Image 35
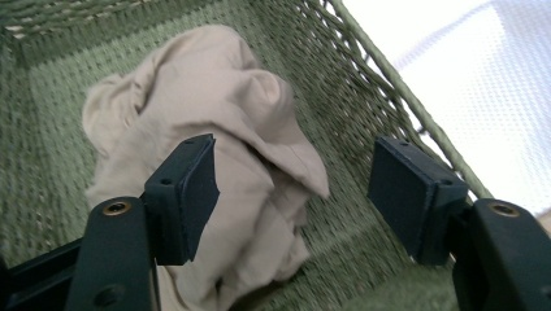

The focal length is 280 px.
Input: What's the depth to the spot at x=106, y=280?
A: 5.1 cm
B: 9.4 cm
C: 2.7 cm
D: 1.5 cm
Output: A: 5.1 cm
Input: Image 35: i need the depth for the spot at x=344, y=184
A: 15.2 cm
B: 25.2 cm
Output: B: 25.2 cm
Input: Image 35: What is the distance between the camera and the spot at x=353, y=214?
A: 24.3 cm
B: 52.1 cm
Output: A: 24.3 cm
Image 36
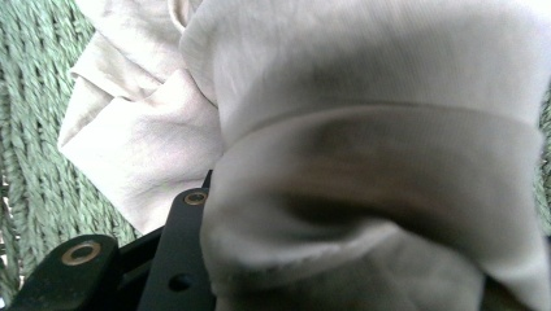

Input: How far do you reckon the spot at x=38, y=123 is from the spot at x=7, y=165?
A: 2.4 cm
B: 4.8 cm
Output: A: 2.4 cm
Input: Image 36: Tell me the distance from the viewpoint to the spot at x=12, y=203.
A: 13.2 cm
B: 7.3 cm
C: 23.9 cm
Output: A: 13.2 cm
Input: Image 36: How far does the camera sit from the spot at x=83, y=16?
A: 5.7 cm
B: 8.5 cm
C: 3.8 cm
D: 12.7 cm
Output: D: 12.7 cm
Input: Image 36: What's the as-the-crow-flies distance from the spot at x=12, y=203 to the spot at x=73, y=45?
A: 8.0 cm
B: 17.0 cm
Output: A: 8.0 cm
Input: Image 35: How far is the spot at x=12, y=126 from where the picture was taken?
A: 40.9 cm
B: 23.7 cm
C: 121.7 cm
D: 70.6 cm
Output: B: 23.7 cm
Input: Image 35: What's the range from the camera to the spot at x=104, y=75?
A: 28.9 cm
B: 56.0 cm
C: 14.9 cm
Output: A: 28.9 cm
